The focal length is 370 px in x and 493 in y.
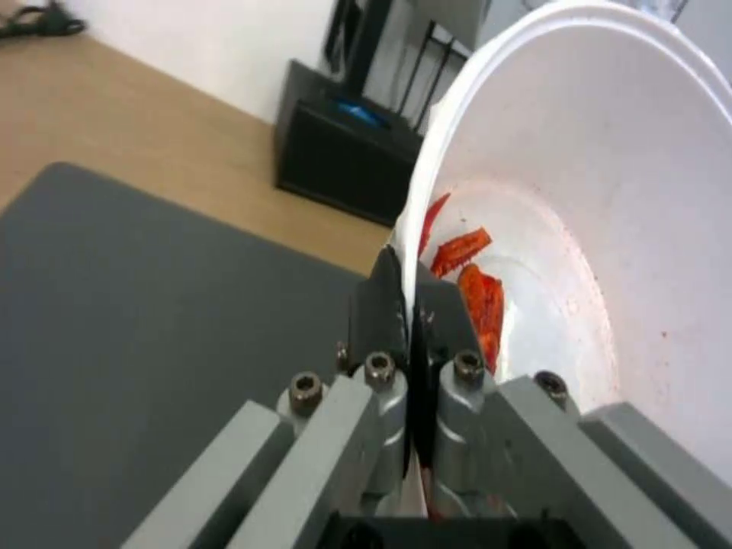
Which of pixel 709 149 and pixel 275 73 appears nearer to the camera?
pixel 709 149

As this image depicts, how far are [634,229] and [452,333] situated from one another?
17.5 centimetres

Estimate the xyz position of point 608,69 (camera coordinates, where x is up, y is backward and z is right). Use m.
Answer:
(0.074, -0.176, 0.117)

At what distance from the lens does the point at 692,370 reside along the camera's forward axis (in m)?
0.201

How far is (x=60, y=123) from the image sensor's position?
0.377 m

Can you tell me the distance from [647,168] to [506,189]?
0.241ft

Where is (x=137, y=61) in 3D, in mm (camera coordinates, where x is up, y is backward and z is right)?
(232, -529, -329)

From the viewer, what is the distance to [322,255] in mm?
437

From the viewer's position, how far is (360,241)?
0.491 metres

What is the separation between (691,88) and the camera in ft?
0.578

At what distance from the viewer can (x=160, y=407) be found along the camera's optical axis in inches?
9.90

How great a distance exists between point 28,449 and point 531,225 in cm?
30.6

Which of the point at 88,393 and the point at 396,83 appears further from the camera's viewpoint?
the point at 396,83

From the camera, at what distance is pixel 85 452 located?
8.54 inches

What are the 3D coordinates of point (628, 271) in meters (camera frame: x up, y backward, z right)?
(0.002, -0.221, 0.158)

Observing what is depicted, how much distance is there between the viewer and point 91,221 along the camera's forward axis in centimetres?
31.8

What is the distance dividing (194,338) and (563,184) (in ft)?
0.907

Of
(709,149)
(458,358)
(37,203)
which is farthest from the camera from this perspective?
(37,203)

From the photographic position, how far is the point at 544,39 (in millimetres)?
160

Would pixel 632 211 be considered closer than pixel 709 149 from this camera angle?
No

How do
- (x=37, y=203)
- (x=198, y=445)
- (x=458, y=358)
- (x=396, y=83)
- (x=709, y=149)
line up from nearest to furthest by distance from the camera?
(x=458, y=358), (x=709, y=149), (x=198, y=445), (x=37, y=203), (x=396, y=83)

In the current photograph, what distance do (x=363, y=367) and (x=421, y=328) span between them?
0.069 ft
